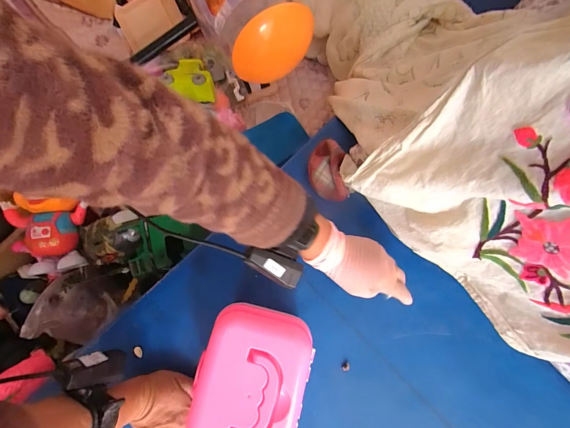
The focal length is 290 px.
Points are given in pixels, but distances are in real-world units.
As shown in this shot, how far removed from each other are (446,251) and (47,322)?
74.9 cm

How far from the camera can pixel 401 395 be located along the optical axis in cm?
42.2

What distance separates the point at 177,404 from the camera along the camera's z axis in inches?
15.61

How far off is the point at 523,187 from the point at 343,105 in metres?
0.308

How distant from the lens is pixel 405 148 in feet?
1.054

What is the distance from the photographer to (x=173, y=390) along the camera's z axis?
40.0 centimetres

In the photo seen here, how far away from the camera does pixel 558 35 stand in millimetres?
229

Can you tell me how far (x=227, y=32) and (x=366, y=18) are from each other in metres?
0.295

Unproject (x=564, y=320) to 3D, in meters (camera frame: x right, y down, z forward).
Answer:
(0.303, 0.116, 0.319)

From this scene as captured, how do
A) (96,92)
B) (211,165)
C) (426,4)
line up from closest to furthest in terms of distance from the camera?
1. (96,92)
2. (211,165)
3. (426,4)

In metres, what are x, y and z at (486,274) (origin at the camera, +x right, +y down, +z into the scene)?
(0.232, 0.069, 0.337)

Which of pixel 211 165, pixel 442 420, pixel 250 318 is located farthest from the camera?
pixel 442 420

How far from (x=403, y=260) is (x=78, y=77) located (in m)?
0.454

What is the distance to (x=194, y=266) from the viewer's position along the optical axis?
18.35 inches

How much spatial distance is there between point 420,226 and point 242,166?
0.244m

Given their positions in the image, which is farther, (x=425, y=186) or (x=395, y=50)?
(x=395, y=50)

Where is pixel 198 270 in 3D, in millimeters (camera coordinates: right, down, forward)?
(-137, 89, 466)

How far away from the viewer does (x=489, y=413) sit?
0.422m

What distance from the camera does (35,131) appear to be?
0.160m

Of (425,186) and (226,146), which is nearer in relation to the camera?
(226,146)

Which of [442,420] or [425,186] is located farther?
[442,420]

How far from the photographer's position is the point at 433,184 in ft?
0.996

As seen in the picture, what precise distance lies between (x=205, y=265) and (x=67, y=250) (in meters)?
0.340
